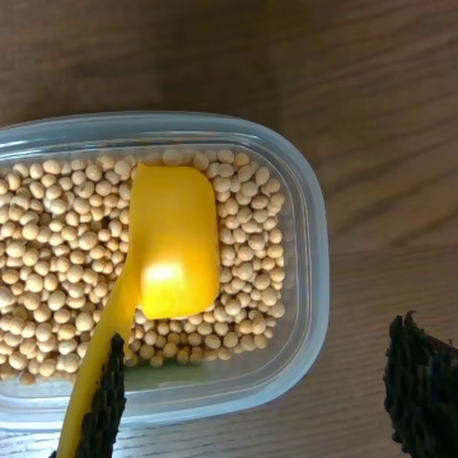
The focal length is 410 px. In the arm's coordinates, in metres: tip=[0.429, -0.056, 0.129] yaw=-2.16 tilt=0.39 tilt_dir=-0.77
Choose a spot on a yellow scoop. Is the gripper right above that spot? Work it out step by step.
Yellow scoop: at (168, 279)
Going straight down, the gripper lands at: (157, 311)
Error right in the image ≈ 0.004 m
Error up in the image ≈ 0.014 m
Image right, in the arm's axes = (cos(yaw), sin(yaw)) = (cos(-2.16), sin(-2.16)) = (-0.556, -0.831)
Image up, in the arm's axes = (-sin(yaw), cos(yaw)) = (0.831, -0.556)
Move = error right · image right + error up · image up = 0.004 · (-0.556, -0.831) + 0.014 · (0.831, -0.556) = (0.009, -0.011) m
Goal = tip + move = (0.429, -0.056) + (0.009, -0.011) = (0.438, -0.067) m
Distance to move = √(0.009² + (-0.011)²) = 0.014 m
Lined up (within 0.02 m)? 0.014 < 0.02, so yes
